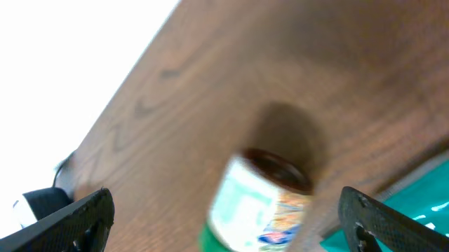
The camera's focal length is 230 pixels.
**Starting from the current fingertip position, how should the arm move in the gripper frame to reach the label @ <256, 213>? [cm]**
2.3 cm to the right, 4.6 cm down and 4.2 cm forward

